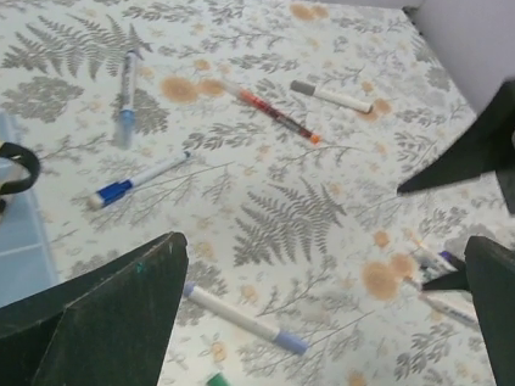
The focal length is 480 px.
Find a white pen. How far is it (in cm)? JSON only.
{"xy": [116, 190], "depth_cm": 43.3}
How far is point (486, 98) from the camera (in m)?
0.86
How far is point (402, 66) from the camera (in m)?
0.80
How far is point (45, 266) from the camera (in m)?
0.38
